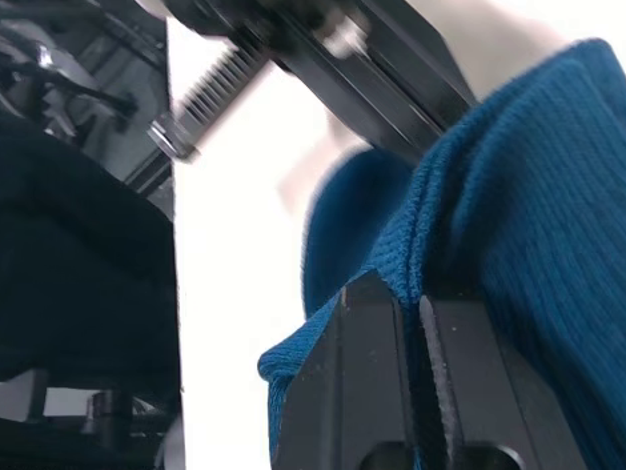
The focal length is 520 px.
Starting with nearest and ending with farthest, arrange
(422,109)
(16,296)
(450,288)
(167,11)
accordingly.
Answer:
(450,288), (422,109), (167,11), (16,296)

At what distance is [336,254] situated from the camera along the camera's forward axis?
124 mm

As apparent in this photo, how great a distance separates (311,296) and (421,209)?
4.4cm

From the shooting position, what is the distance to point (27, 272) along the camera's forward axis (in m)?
0.591

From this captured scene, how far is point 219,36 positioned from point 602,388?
0.129 meters

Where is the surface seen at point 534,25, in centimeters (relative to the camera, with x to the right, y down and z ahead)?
(6.6, -6.2, 14.8)

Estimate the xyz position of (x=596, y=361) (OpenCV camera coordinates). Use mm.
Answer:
(46, 21, 81)

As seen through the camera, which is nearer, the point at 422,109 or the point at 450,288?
the point at 450,288

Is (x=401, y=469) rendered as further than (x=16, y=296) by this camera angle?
No

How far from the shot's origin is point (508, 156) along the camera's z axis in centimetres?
8.5

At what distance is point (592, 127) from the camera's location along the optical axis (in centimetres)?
8.4

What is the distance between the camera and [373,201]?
0.128m

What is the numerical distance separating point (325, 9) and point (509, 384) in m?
0.101

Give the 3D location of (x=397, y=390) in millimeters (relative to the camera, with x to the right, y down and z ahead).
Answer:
(10, 19, 63)

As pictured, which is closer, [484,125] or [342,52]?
[484,125]

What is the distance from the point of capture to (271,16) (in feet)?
0.421

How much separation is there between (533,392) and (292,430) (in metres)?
0.030

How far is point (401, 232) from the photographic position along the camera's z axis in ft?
0.288

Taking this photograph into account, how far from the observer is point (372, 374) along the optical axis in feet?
0.212

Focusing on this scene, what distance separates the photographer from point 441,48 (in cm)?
12.3

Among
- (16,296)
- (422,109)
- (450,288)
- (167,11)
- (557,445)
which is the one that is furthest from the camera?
(16,296)
